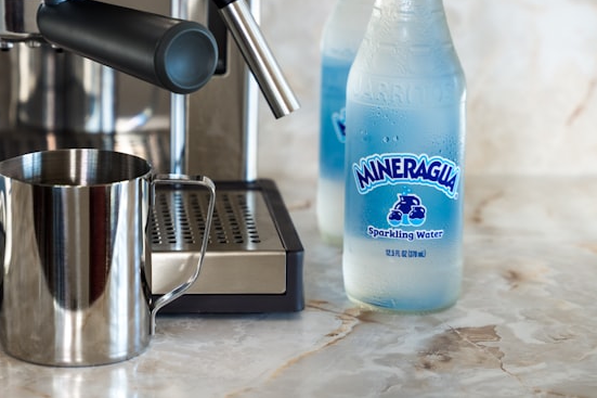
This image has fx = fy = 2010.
Seen from the camera, the stainless steel milk pitcher at (78, 255) lies at a depth of 982 mm.
The distance between the lens and the steam wand lever at (241, 13) is 1035 mm.
